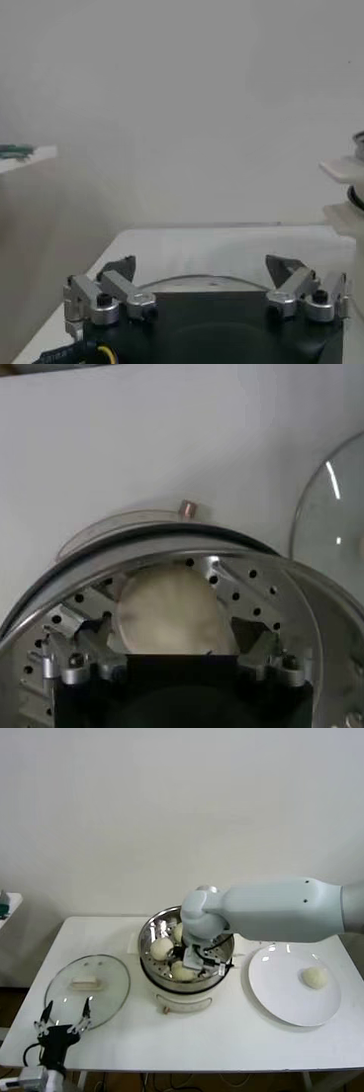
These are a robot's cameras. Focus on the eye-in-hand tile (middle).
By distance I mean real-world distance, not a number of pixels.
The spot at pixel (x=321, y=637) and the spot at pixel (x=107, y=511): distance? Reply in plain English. Around 25.0 cm, point to point.
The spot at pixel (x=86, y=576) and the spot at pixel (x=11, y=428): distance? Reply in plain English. Around 22.2 cm, point to point.
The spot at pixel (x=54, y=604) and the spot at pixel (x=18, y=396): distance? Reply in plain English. Around 24.4 cm, point to point.
